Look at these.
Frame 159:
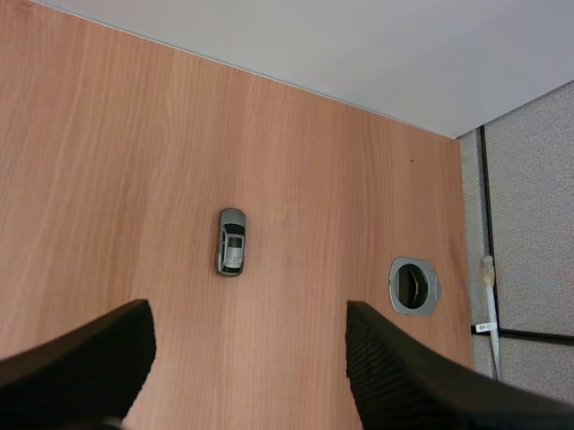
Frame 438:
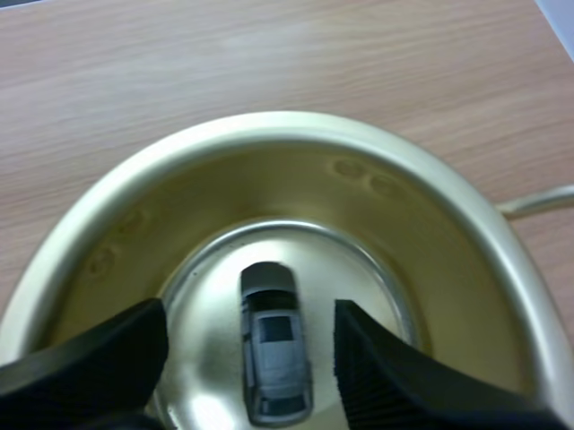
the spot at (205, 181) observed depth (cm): 13
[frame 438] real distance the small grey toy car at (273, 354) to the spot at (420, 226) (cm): 7
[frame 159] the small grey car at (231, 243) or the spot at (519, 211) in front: small grey car at (231, 243)
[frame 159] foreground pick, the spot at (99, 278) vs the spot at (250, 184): spot at (99, 278)
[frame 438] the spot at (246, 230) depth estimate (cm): 17
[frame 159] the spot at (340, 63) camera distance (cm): 37
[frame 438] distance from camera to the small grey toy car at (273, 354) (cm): 13
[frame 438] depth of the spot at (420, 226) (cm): 13
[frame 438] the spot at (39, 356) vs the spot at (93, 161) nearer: spot at (39, 356)
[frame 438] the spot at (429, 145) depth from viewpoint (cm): 20
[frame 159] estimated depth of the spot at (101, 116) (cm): 33
